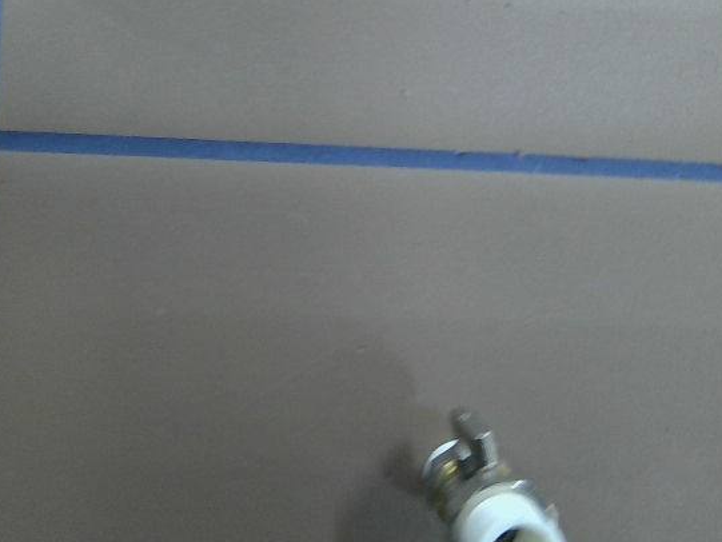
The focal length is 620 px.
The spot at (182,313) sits 30.9 centimetres from the camera.
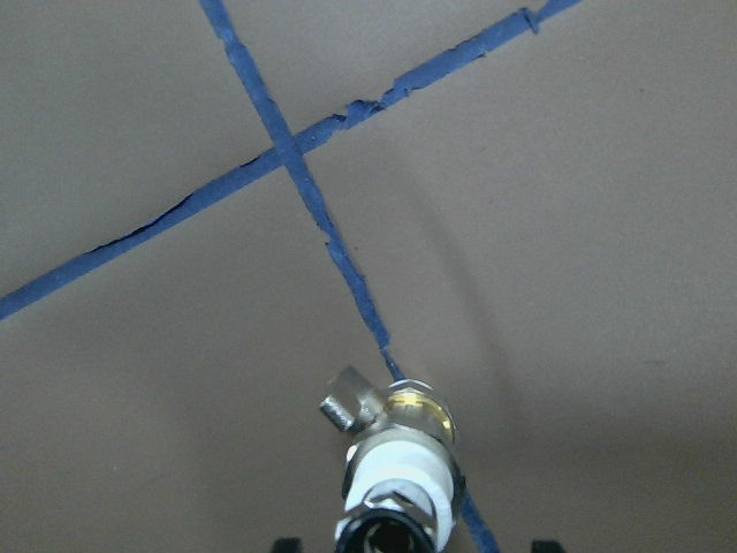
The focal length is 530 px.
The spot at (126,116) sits 26.2 centimetres from the camera.
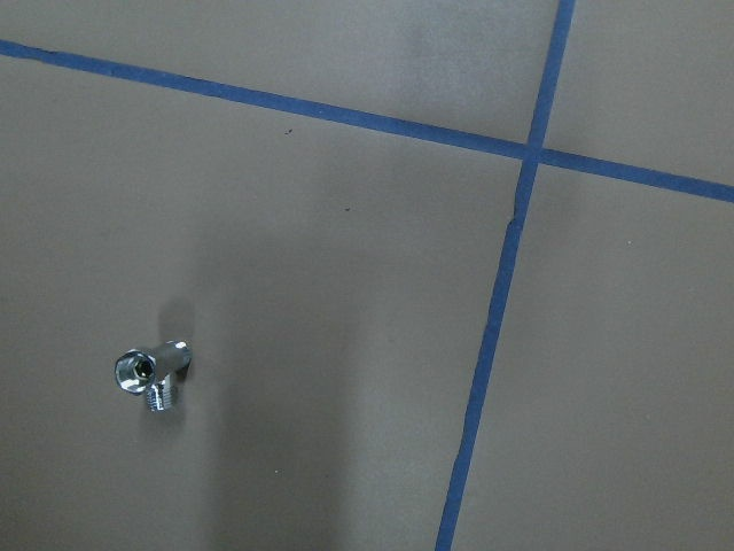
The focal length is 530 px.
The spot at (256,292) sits 35.5 centimetres from the camera.
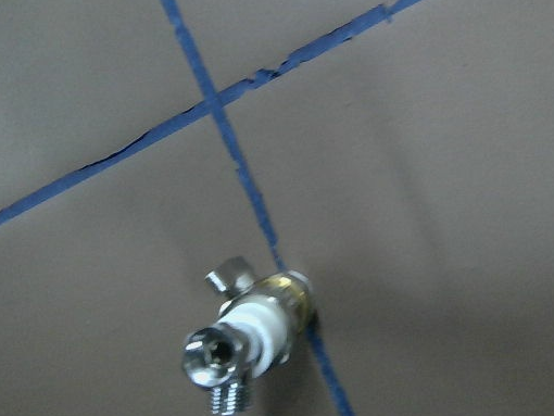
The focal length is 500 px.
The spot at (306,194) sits 32.9 centimetres from the camera.
